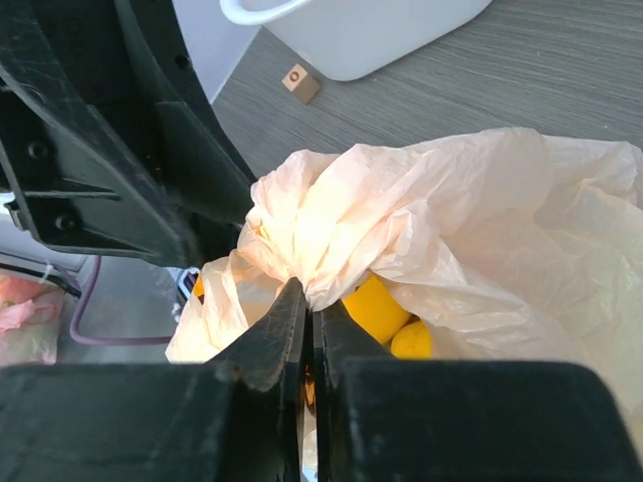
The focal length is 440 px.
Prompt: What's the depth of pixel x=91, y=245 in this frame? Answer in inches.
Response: ~7 inches

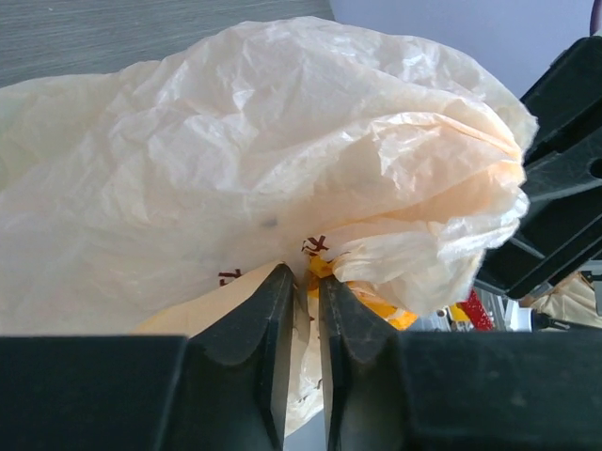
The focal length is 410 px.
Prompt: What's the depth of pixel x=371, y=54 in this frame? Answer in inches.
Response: ~5 inches

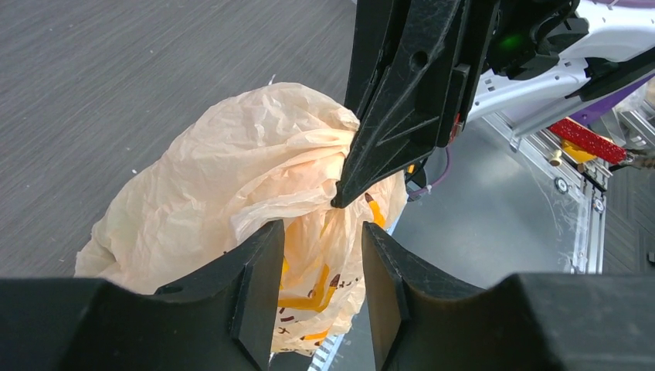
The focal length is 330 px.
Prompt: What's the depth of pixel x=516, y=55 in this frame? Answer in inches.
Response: ~10 inches

